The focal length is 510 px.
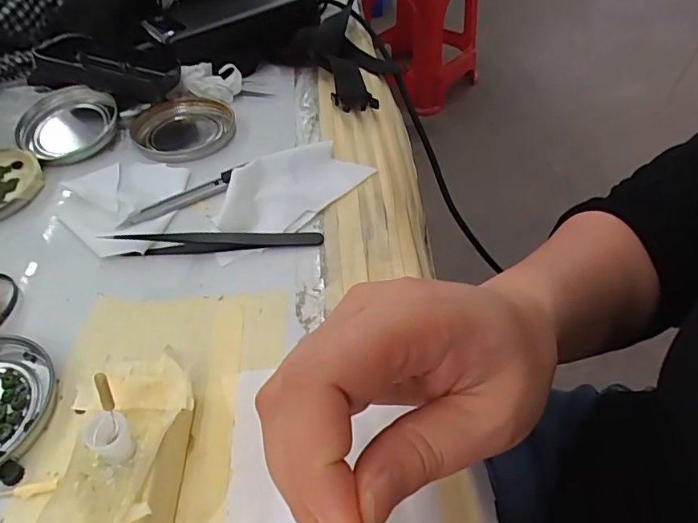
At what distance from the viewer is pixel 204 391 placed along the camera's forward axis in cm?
24.5

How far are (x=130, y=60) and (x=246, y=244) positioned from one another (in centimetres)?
23.0

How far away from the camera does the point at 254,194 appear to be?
0.324 m

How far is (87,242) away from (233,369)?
0.138 meters

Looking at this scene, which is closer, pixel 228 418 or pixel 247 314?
pixel 228 418

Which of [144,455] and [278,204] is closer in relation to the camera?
[144,455]

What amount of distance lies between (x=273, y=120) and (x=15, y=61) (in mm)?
249

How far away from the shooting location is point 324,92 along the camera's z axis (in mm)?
425

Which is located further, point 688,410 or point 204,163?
point 204,163

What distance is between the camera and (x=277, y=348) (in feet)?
0.857

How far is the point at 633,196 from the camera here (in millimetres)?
322

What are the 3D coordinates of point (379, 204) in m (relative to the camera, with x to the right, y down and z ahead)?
(0.019, -0.037, 0.326)

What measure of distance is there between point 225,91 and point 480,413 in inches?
14.23

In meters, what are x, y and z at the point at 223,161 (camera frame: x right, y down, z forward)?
(-0.092, -0.073, 0.369)

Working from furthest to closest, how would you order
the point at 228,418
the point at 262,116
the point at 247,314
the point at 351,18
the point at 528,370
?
the point at 351,18, the point at 262,116, the point at 247,314, the point at 228,418, the point at 528,370

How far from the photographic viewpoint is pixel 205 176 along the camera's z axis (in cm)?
35.6

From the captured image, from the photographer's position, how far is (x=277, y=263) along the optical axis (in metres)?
0.302

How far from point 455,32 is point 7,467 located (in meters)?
2.186

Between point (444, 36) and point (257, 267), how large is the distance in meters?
1.937

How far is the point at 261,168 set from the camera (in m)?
0.336

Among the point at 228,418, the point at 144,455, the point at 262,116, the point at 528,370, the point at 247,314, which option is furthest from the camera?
the point at 262,116

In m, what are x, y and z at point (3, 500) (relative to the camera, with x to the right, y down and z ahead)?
(-0.145, 0.100, 0.211)

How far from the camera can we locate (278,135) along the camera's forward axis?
401mm
